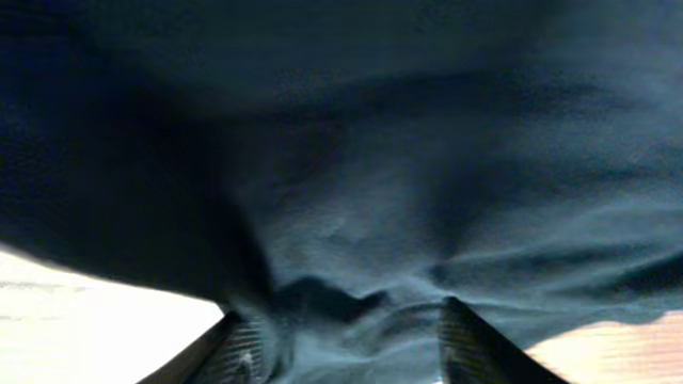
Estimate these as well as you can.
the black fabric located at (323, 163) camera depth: 3.1 inches
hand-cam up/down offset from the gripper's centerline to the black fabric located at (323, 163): 1.7 inches up
